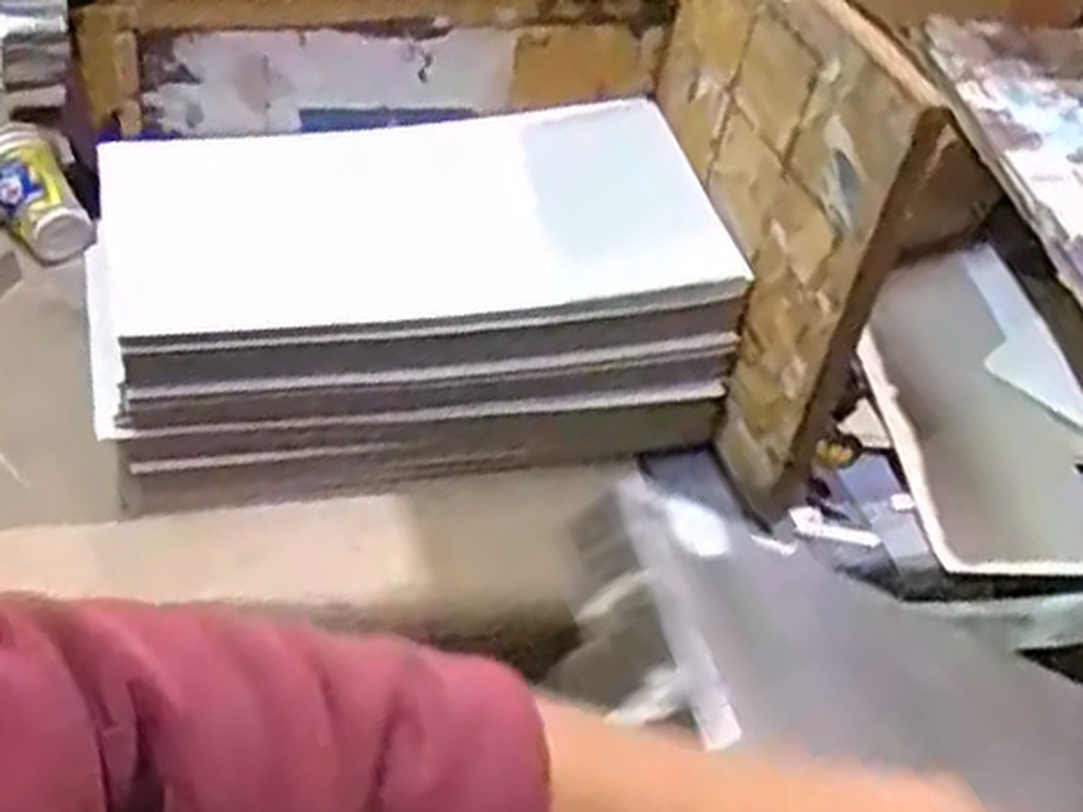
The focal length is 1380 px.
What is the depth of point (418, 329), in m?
0.789
